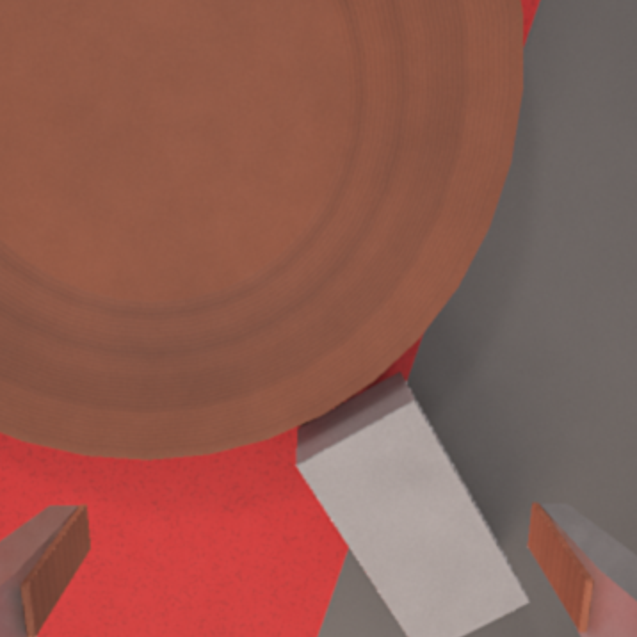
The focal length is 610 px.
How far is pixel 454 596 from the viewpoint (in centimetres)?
18.3

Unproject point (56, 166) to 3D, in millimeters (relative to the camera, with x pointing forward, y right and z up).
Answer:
(180, -75, 43)

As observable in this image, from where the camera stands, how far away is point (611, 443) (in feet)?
0.67

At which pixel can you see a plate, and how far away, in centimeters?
(164,130), 17.8 centimeters

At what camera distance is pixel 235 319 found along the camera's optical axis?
0.19 m

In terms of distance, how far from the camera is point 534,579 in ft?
0.71

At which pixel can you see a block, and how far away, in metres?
(408, 515), 0.177 metres

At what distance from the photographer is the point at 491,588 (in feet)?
0.60

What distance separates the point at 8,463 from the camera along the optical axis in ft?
0.66

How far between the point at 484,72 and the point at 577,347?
9.2 cm

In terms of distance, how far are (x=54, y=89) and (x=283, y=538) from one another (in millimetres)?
156

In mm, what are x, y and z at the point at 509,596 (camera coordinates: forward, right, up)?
(183, 59, -86)

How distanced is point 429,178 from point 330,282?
0.04 m

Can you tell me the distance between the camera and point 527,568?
21.5cm

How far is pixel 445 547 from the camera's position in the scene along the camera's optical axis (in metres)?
0.18
